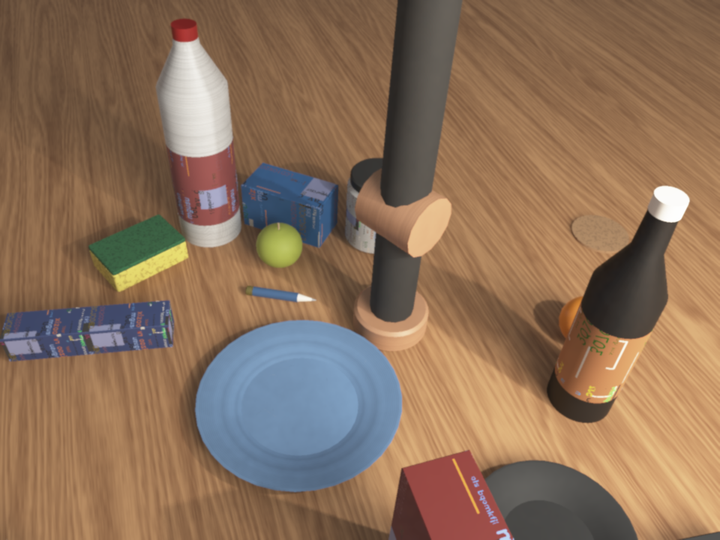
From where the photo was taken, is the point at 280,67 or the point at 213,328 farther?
the point at 280,67

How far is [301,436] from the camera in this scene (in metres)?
0.736

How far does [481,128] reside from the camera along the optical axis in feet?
4.042

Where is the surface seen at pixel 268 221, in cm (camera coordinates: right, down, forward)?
(-13.4, -7.1, 97.5)

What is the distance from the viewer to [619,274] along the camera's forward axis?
64.1 centimetres

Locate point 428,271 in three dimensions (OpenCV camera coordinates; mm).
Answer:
(98, 2, 945)

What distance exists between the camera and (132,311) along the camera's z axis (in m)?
0.808

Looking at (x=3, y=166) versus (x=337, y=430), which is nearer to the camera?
(x=337, y=430)

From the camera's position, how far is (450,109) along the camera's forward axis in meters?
1.276

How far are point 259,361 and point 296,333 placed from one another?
0.192 ft

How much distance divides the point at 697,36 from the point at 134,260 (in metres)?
1.421

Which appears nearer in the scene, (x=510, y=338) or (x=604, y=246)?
(x=510, y=338)

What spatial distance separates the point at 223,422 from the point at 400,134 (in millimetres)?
368

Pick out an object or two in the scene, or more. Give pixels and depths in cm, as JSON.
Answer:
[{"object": "box", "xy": [88, 330], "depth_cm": 78.3}, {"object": "sponge", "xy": [138, 252], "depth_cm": 88.9}]

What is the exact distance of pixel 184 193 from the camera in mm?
898

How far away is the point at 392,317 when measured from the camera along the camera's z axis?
81.7 cm

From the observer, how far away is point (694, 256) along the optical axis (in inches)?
39.23

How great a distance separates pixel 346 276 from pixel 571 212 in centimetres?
39.4
